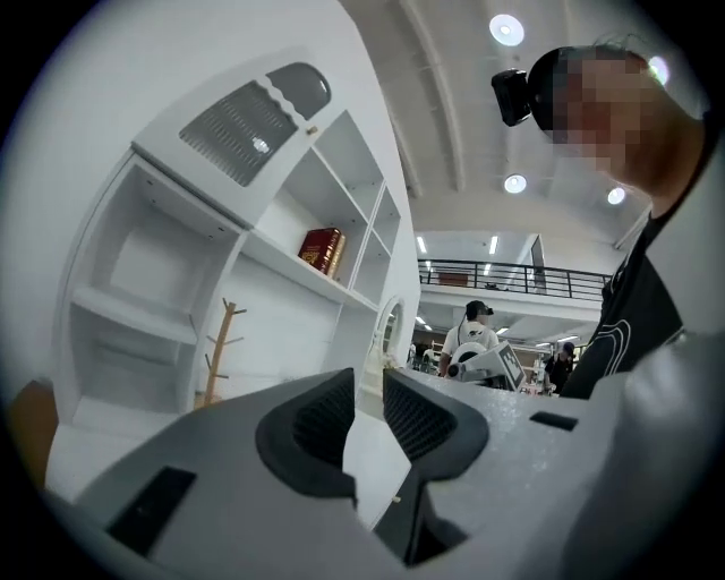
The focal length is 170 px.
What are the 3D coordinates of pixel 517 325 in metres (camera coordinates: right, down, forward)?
(4.545, 1.176, 4.062)

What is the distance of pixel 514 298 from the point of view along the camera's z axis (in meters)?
3.212

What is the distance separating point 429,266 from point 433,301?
1.140 meters

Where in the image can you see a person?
(646, 296)

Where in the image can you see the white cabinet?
(147, 261)

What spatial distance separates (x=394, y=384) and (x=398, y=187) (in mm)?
1845

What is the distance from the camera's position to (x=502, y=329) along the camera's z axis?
465.8cm

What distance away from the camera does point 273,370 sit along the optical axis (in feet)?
2.062

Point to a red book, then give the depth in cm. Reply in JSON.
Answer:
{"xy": [322, 250], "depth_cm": 64.8}

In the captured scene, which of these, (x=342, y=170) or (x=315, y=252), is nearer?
(x=315, y=252)

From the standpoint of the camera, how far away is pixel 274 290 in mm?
622

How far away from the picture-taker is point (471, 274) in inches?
161.90

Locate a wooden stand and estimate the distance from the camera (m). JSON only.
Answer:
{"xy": [216, 351], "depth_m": 0.375}

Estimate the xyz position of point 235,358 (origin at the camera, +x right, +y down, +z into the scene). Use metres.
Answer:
(-0.461, 0.255, 0.492)

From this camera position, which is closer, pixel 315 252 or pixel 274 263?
pixel 274 263

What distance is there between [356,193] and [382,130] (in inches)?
38.97

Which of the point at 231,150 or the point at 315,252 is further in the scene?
the point at 315,252

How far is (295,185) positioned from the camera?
56.5 cm

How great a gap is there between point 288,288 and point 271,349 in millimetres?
263

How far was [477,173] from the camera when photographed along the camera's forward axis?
377.9 cm

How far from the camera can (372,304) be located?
0.819 metres
